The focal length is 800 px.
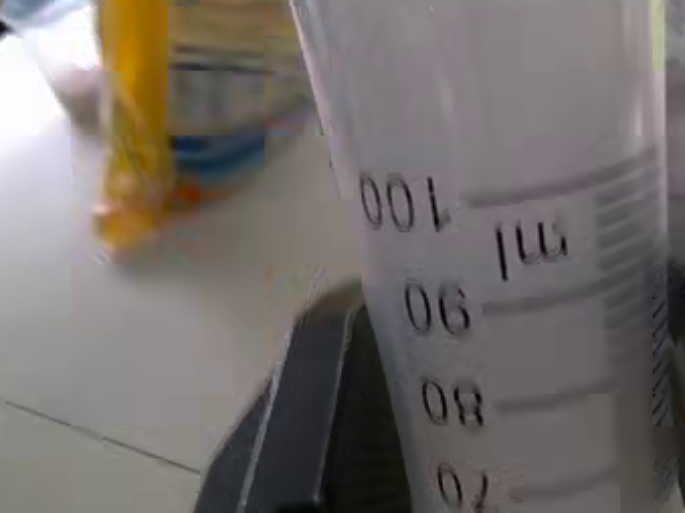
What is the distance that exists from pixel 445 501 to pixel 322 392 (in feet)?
0.07

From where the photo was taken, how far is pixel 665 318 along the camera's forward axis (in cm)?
7.7

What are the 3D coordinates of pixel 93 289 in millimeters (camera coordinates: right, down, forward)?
(-135, 18, 460)

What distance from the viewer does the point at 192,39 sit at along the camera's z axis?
43.3cm

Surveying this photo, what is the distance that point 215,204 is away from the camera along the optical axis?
0.48 meters

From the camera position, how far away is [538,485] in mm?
80

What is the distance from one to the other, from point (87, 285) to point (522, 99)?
427 mm

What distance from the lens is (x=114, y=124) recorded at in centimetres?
46.8

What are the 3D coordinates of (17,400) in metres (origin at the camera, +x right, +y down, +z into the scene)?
(-0.160, 0.071, 0.421)

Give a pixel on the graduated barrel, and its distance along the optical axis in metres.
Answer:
(510, 295), 0.072 metres

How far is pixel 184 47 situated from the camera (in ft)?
1.43

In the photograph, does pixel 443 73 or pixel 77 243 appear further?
pixel 77 243

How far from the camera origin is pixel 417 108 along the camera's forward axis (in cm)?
6.9

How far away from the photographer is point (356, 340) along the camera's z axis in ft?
0.27

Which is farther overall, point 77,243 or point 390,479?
point 77,243

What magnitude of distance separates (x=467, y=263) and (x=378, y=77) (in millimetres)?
18

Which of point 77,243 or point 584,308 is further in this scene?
point 77,243

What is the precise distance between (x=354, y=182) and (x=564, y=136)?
0.02 meters
